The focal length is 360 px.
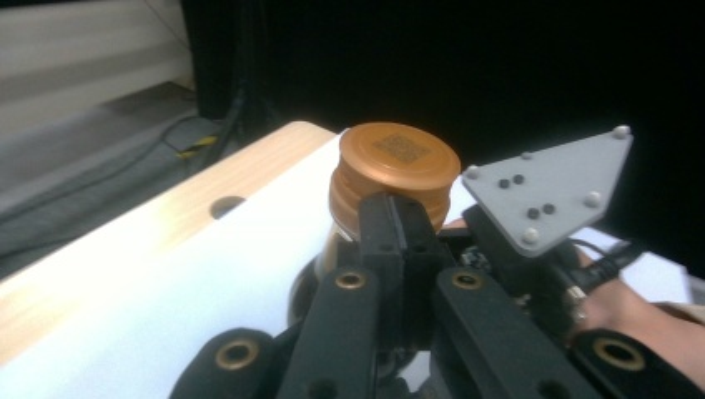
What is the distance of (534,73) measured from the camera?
73.7cm

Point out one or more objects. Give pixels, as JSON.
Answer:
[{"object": "orange cap", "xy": [399, 163]}]

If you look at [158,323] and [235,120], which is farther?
[235,120]

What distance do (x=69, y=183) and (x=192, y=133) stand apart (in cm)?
54.9

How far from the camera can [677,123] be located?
644 mm

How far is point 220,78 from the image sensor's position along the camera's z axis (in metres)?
1.47

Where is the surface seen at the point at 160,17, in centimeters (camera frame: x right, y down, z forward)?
(-76.7, -73.1, 143.9)

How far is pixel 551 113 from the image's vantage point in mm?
752

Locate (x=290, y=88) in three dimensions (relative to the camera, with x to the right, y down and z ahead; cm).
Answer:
(-21.1, -38.2, 125.1)

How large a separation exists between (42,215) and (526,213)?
5.116 feet

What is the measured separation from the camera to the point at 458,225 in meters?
0.22

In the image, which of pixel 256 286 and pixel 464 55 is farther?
pixel 464 55

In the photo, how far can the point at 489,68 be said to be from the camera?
2.573 ft

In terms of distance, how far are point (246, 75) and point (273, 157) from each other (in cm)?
90.2

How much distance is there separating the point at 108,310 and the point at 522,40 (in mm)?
809

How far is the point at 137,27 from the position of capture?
1.38 meters

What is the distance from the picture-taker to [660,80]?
24.83 inches

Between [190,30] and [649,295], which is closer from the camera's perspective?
[649,295]
